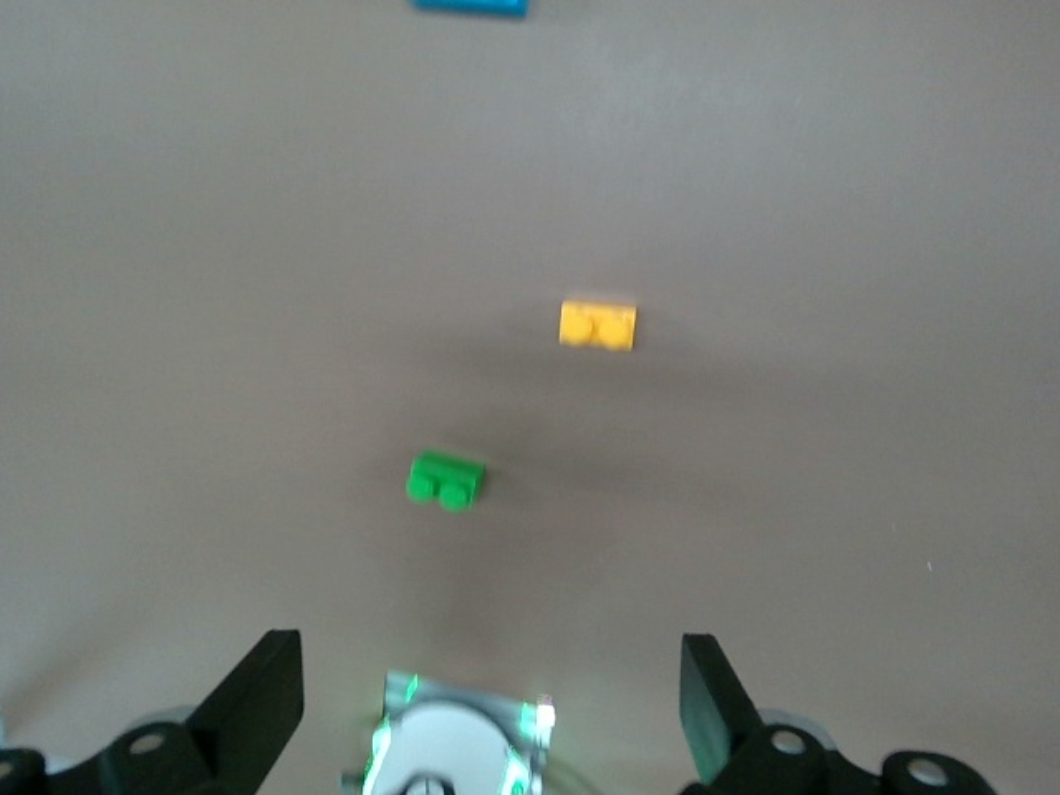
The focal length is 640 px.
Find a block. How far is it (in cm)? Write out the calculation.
Position in the image: (587, 323)
Edges: (560, 322), (634, 329)
Size in pixels = √((634 − 560)² + (329 − 322)²) = 74 px
Physical size ≈ 6.1 cm
Depth = focal length × physical size ÷ size in pixels = 640 × 6.1 ÷ 74 = 52.8 cm
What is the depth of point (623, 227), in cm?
54.7
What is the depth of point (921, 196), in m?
0.506
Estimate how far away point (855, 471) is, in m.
0.577
